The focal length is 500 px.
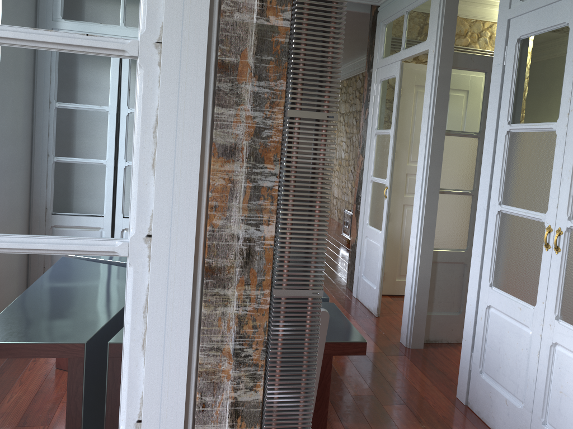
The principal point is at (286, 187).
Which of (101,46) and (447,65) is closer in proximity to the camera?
(101,46)

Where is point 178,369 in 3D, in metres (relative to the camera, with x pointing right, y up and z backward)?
(-0.24, -0.41, -1.12)

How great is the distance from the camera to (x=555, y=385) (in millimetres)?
2208

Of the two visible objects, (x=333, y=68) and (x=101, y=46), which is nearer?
(x=101, y=46)

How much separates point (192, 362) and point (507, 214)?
80.3 inches

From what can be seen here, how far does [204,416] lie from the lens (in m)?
1.13

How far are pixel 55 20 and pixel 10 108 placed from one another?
0.67 feet

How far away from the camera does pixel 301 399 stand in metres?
1.14

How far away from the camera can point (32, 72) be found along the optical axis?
3.36 ft

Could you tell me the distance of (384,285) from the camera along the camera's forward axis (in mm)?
4901

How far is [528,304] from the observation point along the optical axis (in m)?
2.42

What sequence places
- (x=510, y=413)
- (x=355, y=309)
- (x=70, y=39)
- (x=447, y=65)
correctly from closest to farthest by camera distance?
1. (x=70, y=39)
2. (x=510, y=413)
3. (x=447, y=65)
4. (x=355, y=309)

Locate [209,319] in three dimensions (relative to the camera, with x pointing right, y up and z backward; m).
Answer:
(-0.17, -0.30, -1.11)

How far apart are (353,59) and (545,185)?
6.73 m

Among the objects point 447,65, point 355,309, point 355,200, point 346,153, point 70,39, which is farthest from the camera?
point 346,153

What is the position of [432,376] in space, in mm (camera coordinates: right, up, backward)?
(944, -1228, -3198)

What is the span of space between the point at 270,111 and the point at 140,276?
46 centimetres

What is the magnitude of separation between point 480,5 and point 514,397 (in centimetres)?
373

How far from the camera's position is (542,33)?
243 cm

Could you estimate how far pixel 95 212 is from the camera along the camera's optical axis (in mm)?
1074

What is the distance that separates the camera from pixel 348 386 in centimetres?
297

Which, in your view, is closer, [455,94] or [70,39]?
[70,39]

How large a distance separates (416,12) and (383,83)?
74 centimetres
